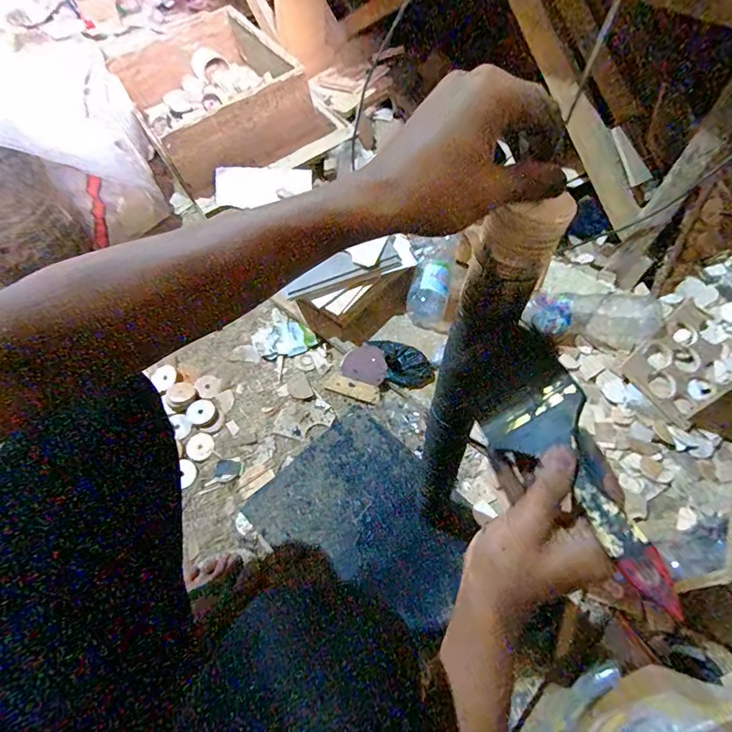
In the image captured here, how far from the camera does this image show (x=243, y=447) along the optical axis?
2.685ft

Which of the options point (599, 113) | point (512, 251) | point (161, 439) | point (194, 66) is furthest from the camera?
point (194, 66)

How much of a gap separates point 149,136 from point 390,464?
108.9 cm

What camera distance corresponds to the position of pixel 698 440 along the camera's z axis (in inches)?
32.78

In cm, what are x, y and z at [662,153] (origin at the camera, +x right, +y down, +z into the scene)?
(59.2, -42.4, 86.8)

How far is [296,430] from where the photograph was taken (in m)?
0.837

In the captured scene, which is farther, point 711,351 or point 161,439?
point 711,351

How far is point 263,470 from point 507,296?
24.12 inches

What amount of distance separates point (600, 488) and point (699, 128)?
0.877 metres

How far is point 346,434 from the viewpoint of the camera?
0.827 meters

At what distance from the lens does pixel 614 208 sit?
0.970 m

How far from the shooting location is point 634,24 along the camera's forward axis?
76.3 cm

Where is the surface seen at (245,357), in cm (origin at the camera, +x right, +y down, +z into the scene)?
(-26.2, -1.9, 94.3)

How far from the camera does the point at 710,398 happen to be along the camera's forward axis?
2.772 ft

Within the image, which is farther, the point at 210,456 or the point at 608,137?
the point at 608,137

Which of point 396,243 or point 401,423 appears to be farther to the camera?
point 396,243

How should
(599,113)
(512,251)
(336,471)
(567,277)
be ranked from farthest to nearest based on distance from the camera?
(567,277)
(599,113)
(336,471)
(512,251)

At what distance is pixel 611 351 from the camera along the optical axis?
3.074ft

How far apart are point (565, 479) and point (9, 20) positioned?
2.121 meters

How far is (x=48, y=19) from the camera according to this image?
1.748 meters

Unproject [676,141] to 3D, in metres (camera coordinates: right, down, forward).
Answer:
(0.599, -0.434, 0.839)

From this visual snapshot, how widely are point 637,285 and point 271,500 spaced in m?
0.924

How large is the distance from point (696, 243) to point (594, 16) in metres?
0.517
